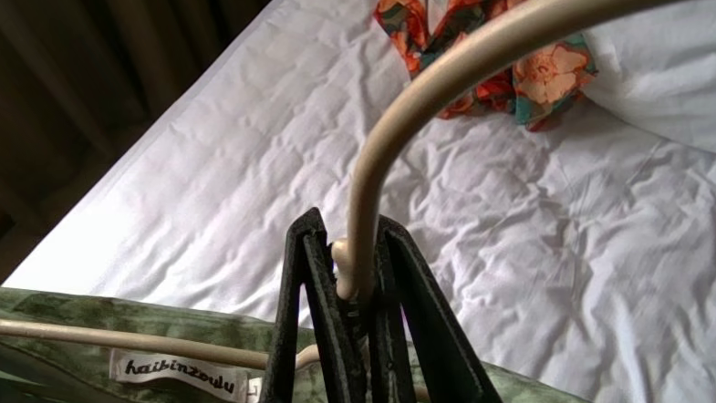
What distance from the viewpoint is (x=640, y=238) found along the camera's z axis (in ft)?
2.593

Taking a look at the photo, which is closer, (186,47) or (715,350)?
(715,350)

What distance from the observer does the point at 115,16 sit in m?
1.555

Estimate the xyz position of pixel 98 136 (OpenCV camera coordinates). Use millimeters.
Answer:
(-799, -201, 1762)

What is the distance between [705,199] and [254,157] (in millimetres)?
630

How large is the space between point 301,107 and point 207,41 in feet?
3.052

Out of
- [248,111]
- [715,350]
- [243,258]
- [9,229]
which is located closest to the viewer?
[715,350]

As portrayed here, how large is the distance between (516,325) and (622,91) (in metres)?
0.362

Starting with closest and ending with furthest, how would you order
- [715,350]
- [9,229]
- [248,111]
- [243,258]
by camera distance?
1. [715,350]
2. [243,258]
3. [248,111]
4. [9,229]

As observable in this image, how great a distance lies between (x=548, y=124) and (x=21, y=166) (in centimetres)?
148.5

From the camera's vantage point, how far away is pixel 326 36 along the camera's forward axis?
1.037 m

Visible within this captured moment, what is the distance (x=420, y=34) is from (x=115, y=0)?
916 millimetres

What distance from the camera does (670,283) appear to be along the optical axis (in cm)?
75.2

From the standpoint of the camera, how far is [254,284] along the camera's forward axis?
0.802 m

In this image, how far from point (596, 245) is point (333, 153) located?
1.281 ft

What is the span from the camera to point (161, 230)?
0.861 metres

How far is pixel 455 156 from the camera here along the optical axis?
89.1cm

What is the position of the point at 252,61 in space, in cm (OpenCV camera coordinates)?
(-18.6, -24.1, 102.8)

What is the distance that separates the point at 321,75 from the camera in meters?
0.994

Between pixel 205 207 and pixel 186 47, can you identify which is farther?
pixel 186 47

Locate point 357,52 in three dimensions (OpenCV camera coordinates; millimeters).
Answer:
(-5, -247, 1011)

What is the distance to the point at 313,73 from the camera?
39.29 inches
